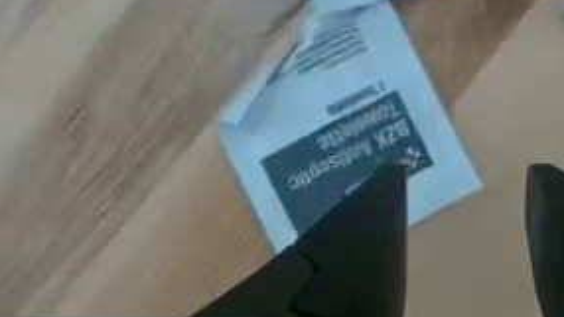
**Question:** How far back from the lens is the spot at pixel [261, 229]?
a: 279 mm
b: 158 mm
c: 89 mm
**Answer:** b

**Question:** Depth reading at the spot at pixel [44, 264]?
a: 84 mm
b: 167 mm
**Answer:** b

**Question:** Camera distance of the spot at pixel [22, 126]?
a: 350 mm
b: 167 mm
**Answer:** b

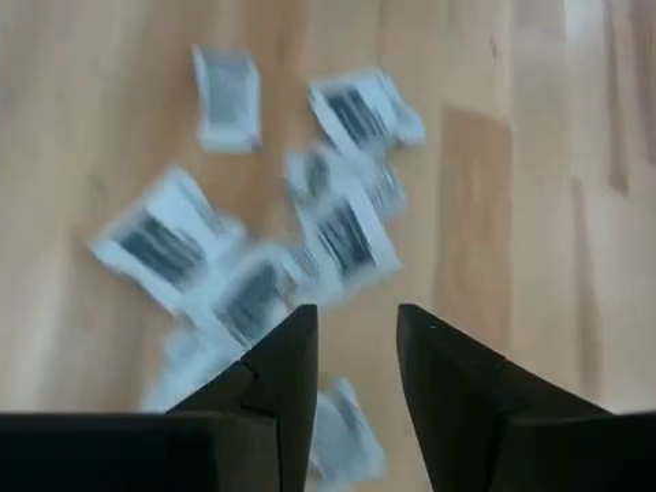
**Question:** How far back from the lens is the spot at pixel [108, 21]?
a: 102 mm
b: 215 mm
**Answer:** b

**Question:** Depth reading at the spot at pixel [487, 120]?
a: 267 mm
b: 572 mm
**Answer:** a

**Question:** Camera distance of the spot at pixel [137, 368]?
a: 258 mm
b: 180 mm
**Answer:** b

